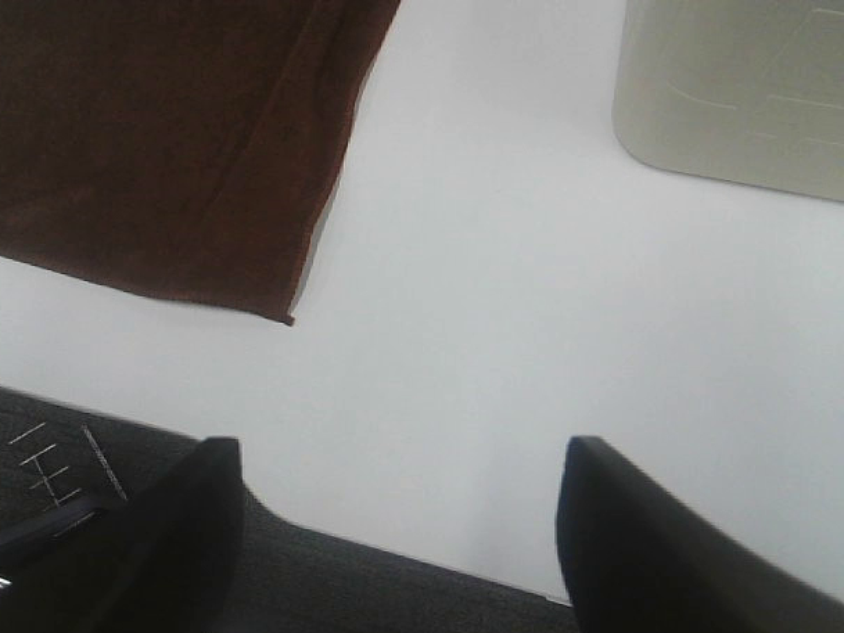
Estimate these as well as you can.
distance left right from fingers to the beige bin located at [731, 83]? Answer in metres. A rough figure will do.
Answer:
0.15 right
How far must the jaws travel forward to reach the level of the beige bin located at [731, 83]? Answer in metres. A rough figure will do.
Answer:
0.21
